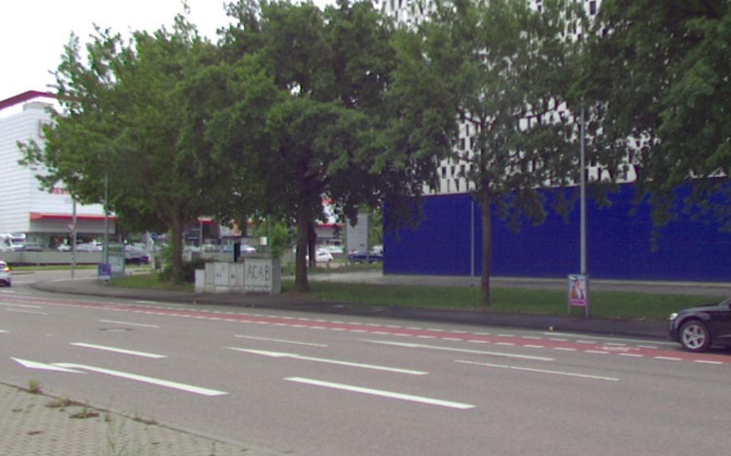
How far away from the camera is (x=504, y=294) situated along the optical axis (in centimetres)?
3308

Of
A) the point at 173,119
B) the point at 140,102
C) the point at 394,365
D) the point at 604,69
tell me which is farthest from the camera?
the point at 140,102

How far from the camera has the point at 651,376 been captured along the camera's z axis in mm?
11613

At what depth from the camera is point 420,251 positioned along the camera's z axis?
49177mm

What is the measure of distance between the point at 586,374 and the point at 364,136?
17524mm

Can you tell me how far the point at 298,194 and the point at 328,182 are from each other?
4.50ft

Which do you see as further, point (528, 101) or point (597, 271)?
point (597, 271)

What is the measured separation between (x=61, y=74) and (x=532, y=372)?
115 ft

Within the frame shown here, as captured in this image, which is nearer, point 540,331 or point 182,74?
point 540,331

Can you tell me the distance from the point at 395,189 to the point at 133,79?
17.3m

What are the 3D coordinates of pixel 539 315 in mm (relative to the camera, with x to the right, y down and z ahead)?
(5583, 2727, 25813)

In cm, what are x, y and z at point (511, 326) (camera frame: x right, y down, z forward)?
(410, 267, 2265)

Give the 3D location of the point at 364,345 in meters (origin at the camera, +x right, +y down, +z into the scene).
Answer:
(-0.01, 2.24, 16.09)

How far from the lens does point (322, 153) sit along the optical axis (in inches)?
1157

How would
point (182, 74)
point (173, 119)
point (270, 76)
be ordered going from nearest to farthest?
point (270, 76) → point (182, 74) → point (173, 119)

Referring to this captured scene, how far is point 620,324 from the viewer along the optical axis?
22.4m

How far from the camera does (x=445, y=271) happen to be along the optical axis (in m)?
47.9

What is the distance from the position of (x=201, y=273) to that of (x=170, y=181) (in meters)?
4.76

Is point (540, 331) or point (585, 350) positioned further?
point (540, 331)

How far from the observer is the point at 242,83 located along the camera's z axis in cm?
3474

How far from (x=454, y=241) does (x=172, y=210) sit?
15.9 meters

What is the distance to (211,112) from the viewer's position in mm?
32649

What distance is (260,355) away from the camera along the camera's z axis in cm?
1367
